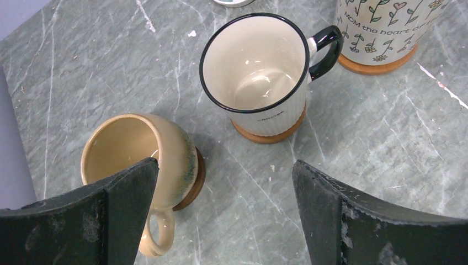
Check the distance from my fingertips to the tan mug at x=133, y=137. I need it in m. 0.148 m
